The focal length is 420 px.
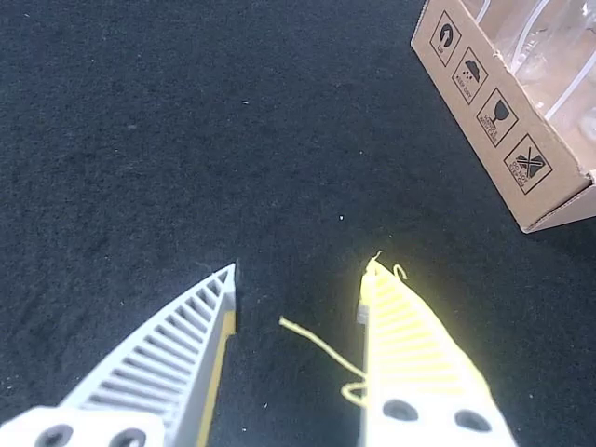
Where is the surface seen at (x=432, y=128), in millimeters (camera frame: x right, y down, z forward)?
(92, -57, 265)

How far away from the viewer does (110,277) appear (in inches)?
8.09

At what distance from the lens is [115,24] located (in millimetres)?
302

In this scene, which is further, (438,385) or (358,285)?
(358,285)

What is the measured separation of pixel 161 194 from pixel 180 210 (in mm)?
15

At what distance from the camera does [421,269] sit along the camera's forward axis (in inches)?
8.48

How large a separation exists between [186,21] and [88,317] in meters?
0.22

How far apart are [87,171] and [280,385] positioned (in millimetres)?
155

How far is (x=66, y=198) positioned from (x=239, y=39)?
0.16 meters

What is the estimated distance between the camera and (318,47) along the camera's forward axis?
300mm

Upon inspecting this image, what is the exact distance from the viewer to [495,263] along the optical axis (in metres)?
0.22

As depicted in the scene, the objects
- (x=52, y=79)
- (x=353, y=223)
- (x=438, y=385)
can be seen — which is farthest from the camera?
(x=52, y=79)

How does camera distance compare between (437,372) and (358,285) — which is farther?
(358,285)

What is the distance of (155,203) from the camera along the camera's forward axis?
22.8 cm

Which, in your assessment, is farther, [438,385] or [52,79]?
[52,79]

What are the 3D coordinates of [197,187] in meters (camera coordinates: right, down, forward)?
(-0.049, -0.017, 0.234)

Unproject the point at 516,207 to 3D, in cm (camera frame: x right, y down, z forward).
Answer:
(12.4, -0.6, 22.8)

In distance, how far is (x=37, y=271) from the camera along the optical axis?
0.20 metres

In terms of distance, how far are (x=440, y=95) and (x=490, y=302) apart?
0.464 feet

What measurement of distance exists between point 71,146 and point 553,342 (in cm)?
27.3

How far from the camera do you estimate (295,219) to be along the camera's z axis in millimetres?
227

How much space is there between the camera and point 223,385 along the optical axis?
183 mm

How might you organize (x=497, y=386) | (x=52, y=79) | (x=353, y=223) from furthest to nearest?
1. (x=52, y=79)
2. (x=353, y=223)
3. (x=497, y=386)
